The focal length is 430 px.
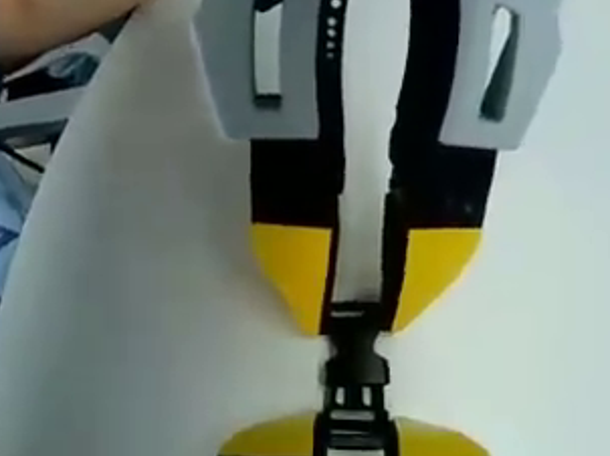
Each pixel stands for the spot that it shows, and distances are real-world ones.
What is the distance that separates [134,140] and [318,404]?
0.462 ft

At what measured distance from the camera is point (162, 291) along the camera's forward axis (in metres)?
0.150

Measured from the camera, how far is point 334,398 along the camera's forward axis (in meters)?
0.125

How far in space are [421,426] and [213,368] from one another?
72mm

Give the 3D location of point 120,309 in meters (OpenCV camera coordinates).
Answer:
(-0.070, 0.030, 0.146)

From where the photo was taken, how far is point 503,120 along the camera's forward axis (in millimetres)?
84

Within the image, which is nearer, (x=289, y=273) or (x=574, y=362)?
(x=289, y=273)

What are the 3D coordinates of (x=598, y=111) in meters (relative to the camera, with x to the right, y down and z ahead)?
(0.170, -0.071, 0.200)

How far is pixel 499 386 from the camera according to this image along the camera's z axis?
13.0 cm

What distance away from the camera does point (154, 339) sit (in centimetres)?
14.1

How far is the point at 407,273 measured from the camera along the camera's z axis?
4.14 inches

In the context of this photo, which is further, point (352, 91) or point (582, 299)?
point (352, 91)

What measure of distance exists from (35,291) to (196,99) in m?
0.116

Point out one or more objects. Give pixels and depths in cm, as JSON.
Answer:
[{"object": "buckle", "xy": [350, 380], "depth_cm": 12.6}]

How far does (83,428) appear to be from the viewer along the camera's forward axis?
0.408ft

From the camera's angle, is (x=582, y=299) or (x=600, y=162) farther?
(x=600, y=162)

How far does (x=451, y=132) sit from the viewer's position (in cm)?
8.5

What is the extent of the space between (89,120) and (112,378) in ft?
0.425
